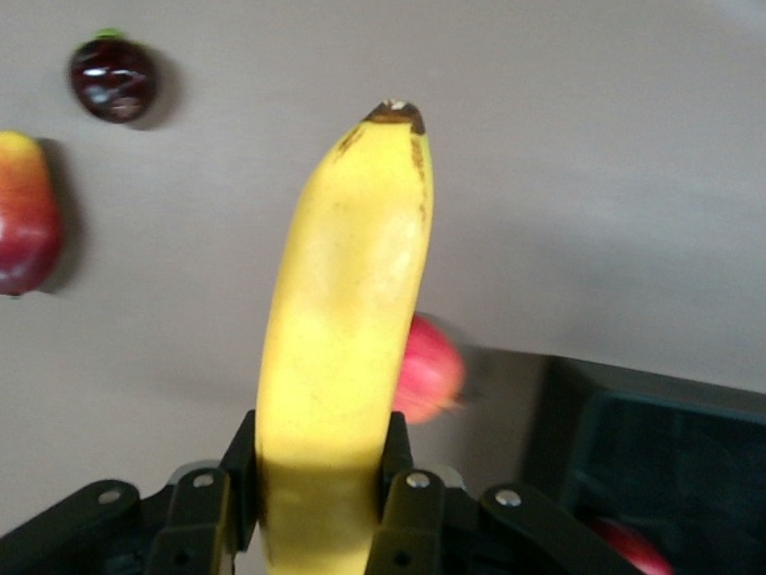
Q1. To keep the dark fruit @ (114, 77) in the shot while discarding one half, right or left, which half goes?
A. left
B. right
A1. B.

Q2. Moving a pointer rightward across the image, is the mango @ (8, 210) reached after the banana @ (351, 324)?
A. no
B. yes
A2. A.

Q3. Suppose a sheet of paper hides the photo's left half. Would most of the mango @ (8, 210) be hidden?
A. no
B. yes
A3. B.

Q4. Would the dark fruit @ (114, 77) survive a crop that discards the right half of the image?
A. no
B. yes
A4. B.

